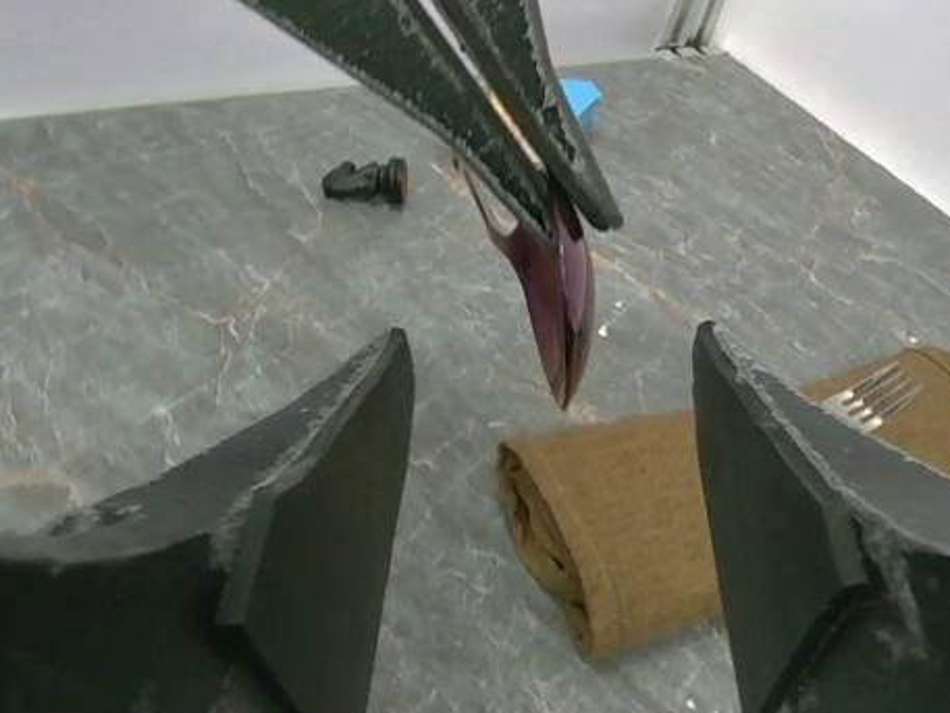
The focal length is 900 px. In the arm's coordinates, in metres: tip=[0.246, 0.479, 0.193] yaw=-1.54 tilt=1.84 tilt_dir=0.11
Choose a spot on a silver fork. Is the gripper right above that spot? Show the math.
Silver fork: at (886, 391)
Going straight down, the gripper lands: below the picture
Gap right in the picture ≈ 0.199 m
Gap up in the picture ≈ 0.190 m
Picture right, in the arm's axes = (cos(yaw), sin(yaw)) = (cos(-1.54), sin(-1.54)) = (0.031, -1.000)
Picture up, in the arm's axes = (-sin(yaw), cos(yaw)) = (1.000, 0.031)
Move = gap right × picture right + gap up × picture up = 0.199 × (0.031, -1.000) + 0.190 × (1.000, 0.031) = (0.196, -0.193) m
New position = tip + move = (0.246, 0.479) + (0.196, -0.193) = (0.442, 0.286) m
Distance to move = √(0.196² + (-0.193)²) = 0.275 m
Lined up (within 0.02 m)? 0.275 ≥ 0.02, so no
